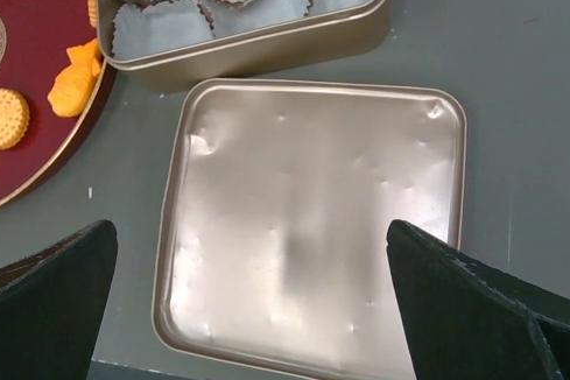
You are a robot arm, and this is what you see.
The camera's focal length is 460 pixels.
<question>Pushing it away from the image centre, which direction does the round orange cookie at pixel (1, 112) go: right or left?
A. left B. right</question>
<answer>A</answer>
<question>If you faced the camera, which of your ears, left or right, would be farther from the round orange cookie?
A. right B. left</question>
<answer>B</answer>
